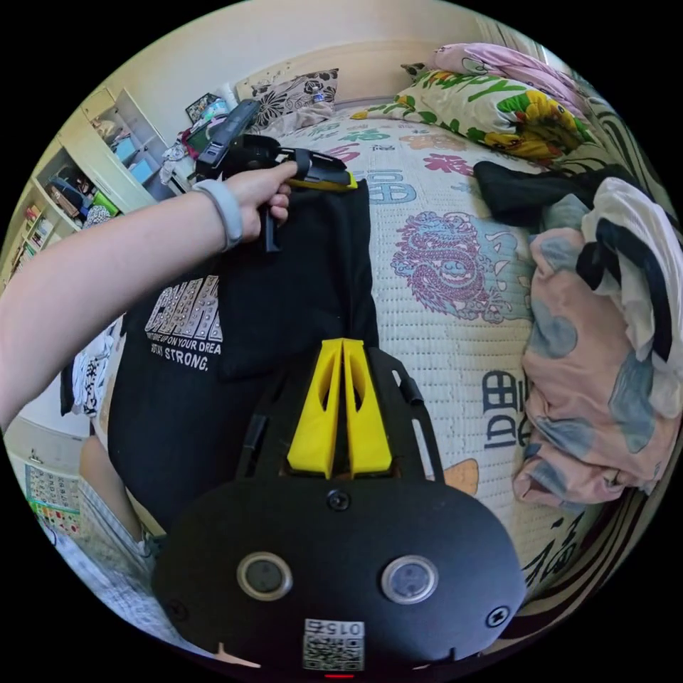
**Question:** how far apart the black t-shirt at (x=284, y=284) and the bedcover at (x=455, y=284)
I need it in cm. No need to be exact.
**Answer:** approx. 17 cm

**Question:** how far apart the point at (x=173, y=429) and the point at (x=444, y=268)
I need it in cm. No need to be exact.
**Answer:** approx. 37 cm

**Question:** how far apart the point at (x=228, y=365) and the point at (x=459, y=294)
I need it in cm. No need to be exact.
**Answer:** approx. 24 cm

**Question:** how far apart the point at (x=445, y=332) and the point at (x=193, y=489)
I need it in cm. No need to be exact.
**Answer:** approx. 31 cm

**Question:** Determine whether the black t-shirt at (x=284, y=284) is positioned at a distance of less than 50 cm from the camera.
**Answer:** yep

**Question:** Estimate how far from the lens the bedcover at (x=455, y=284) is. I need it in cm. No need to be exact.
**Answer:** approx. 17 cm

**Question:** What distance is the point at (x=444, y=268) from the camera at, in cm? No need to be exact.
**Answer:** approx. 18 cm

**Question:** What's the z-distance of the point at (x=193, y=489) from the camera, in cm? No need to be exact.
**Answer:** approx. 16 cm

